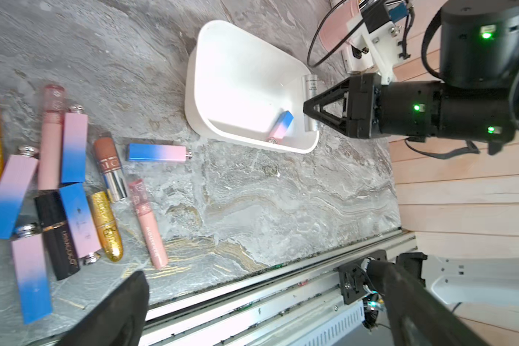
If a robot used the pale pink tube seen at x=139, y=193's position as its estimate of where the pink-and-blue lipstick seen at x=279, y=130 is, which way would that estimate be off in the image, right or left?
Answer: left
Suppose the pink-and-blue lipstick seen at x=279, y=130 is centered in the frame; which way should the camera turn to center the pale pink tube seen at x=139, y=193 instead, right or left?
Answer: left
Turn the image a quarter turn counterclockwise. Which of the pale pink tube seen at x=139, y=193 or the pink-and-blue lipstick seen at x=279, y=130 would then be further left?
Answer: the pink-and-blue lipstick
In a depth image where larger numbers mean farther from the camera, which would have the larger value, the pink-and-blue lipstick seen at x=279, y=130 or the pale pink tube seen at x=139, y=193?
Answer: the pink-and-blue lipstick
